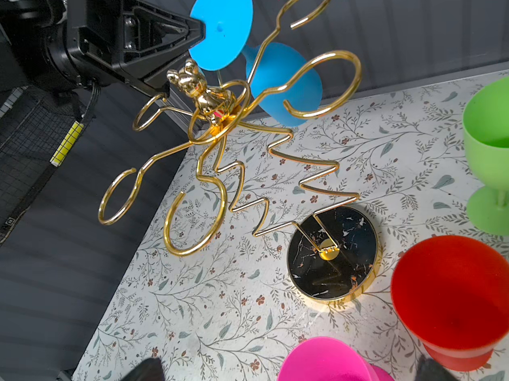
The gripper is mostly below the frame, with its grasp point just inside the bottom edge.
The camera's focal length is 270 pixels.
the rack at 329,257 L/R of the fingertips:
Right
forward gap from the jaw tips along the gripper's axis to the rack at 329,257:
29.7 centimeters
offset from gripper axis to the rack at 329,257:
Right by 5.6 centimeters and down by 15.2 centimeters
